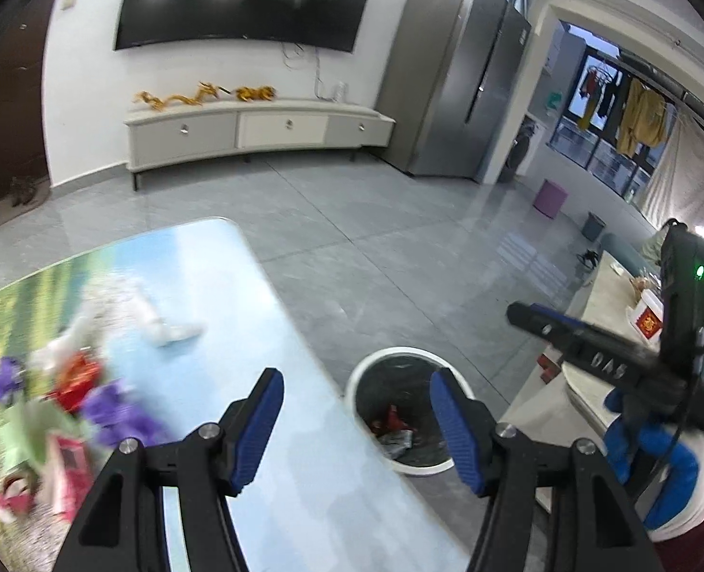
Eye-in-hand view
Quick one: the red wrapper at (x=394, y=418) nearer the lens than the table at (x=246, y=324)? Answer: no
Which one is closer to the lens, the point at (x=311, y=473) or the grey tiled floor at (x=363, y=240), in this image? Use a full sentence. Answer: Of the point at (x=311, y=473) and the grey tiled floor at (x=363, y=240), the camera is closer to the point at (x=311, y=473).
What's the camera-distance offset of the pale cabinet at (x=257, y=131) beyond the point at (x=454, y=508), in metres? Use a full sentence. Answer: The distance from the camera to the pale cabinet at (x=257, y=131) exceeds that to the point at (x=454, y=508) by 0.960 m.
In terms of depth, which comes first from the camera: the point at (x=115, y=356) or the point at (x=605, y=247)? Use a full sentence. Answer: Between the point at (x=115, y=356) and the point at (x=605, y=247), the lens is nearest to the point at (x=115, y=356).
